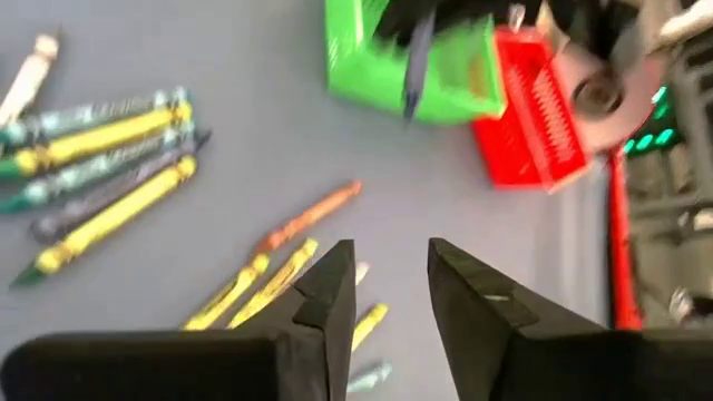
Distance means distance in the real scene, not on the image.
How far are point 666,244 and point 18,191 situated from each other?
3532 millimetres

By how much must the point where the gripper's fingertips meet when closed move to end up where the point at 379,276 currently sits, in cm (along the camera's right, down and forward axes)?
(0.6, 3.8, 15.3)

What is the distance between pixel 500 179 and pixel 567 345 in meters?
0.337

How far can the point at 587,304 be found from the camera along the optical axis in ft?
1.435

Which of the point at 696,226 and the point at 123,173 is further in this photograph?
the point at 696,226

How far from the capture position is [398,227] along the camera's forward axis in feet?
0.929

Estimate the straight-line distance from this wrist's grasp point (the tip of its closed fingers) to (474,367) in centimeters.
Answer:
4.0

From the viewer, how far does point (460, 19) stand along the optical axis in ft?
0.590

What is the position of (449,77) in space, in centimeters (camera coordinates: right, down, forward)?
(8.7, -11.3, 34.1)

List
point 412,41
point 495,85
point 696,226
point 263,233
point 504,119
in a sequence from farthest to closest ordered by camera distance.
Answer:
1. point 696,226
2. point 504,119
3. point 495,85
4. point 263,233
5. point 412,41

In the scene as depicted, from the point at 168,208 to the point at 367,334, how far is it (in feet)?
0.483

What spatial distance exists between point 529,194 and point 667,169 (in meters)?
3.132

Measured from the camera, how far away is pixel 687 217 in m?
2.555

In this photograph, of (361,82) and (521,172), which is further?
(521,172)

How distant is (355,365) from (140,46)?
0.750ft

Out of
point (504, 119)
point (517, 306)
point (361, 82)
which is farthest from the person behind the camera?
point (504, 119)

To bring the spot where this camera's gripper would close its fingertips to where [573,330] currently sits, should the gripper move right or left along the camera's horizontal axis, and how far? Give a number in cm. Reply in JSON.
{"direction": "right", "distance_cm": 2.4}

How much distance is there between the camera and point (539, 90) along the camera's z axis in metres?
0.407

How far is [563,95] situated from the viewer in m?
0.394

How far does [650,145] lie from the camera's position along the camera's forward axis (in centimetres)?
284.1

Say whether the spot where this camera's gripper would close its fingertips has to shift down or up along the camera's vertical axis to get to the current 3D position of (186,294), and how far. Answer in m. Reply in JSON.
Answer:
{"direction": "down", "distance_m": 0.031}

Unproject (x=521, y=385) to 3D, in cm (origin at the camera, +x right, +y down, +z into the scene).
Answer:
(2.7, 3.0, 5.8)

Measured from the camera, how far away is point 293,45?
26.2cm

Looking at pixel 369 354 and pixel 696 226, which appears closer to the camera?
pixel 369 354

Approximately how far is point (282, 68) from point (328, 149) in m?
0.064

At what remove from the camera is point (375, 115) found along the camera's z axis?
0.295m

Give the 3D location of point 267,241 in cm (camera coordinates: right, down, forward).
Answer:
(-5.2, 2.5, 21.2)
